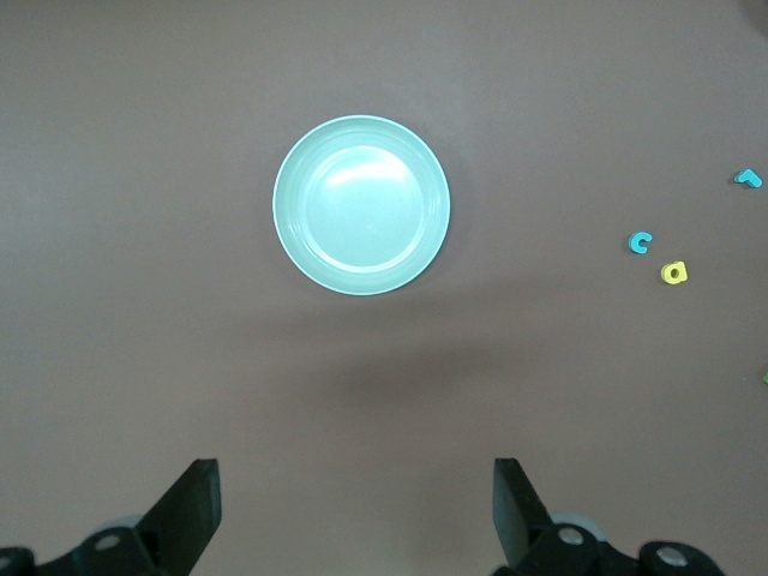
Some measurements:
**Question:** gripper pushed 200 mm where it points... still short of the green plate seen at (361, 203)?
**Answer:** Yes

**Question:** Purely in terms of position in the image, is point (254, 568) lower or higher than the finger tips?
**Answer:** Lower

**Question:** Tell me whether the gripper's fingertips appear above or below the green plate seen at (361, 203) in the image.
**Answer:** Below

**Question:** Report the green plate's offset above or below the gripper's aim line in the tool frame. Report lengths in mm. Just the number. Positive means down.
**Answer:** -132

